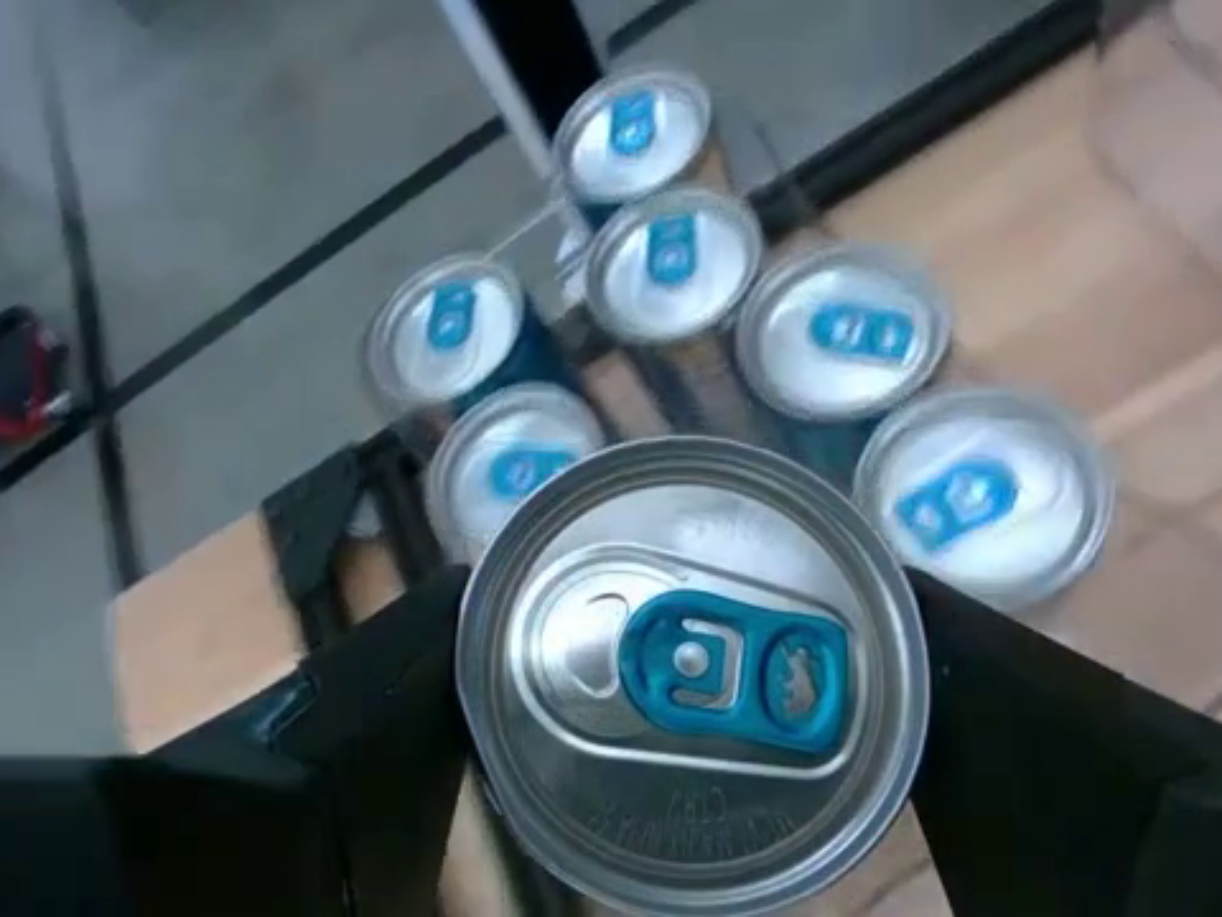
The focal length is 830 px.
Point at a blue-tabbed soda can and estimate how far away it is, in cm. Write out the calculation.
Pixel: (846, 317)
Edges: (776, 420), (900, 255)
Span in the image = sqrt((900 - 776)^2 + (420 - 255)^2) = 206 px
Real span: about 5.5 cm
Distance from the camera = focal length * real span / span in the image = 830 * 5.5 / 206 = 22.2 cm
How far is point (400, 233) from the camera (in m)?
1.81
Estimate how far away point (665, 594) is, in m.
0.09
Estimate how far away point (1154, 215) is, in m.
0.33
